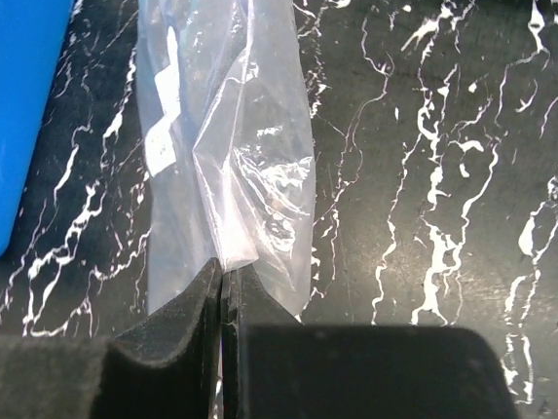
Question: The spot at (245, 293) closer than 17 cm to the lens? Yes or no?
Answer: yes

